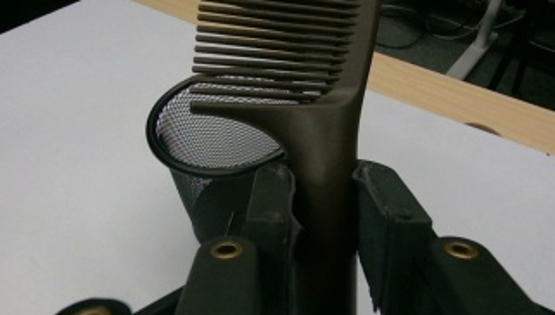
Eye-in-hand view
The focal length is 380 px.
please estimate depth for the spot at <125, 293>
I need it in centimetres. 24.6 centimetres.
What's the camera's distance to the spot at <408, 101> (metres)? 0.389 metres.
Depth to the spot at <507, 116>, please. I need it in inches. 14.4 inches.
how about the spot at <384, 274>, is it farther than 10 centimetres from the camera No.
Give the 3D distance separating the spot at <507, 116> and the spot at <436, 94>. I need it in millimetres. 72 millimetres.
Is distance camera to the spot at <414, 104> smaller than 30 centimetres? No.
